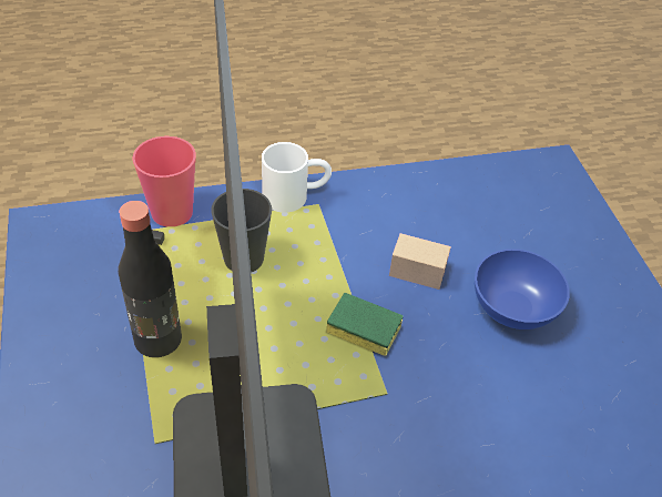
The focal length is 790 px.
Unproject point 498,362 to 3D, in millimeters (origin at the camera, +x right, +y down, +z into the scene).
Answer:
(216, 147, 1013)

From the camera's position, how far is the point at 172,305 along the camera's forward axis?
94.1cm

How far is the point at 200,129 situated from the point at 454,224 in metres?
1.41

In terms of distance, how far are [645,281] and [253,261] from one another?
0.56 m

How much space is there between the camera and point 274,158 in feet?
3.84

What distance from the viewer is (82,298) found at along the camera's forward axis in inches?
41.26

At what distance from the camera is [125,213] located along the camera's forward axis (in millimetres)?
834

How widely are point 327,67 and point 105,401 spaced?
75.17 inches

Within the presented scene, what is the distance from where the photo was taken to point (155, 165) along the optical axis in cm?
112.7

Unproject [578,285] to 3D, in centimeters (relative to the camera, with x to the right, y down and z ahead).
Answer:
(35.0, 5.3, 110.8)

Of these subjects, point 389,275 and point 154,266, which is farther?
point 389,275

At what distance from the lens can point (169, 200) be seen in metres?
1.09

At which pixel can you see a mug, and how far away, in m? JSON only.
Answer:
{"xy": [292, 183], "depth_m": 1.130}

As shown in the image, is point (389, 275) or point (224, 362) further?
point (389, 275)

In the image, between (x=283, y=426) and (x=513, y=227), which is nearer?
(x=283, y=426)

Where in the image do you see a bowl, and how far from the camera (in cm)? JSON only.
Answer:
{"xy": [520, 288], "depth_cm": 109.2}

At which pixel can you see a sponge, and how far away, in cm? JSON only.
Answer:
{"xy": [364, 324], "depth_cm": 101.0}

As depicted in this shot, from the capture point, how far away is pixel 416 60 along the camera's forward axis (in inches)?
106.98

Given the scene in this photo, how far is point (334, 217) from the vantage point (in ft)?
3.85

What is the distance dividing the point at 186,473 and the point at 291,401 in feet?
0.48

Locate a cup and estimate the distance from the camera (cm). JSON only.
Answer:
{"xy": [166, 190], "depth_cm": 107.2}
